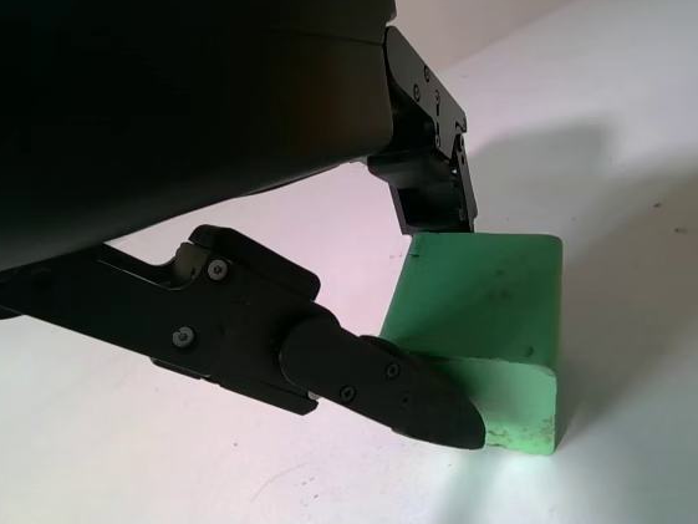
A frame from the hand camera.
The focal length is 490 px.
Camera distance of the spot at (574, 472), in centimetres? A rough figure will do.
The depth is 15cm.
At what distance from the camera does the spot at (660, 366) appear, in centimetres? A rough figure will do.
Somewhere near 17cm.
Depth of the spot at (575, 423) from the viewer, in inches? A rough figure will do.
Roughly 6in.
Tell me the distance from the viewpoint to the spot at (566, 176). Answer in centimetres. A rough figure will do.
The depth is 27cm.
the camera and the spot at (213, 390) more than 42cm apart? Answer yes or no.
no
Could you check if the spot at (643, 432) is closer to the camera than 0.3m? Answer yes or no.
yes
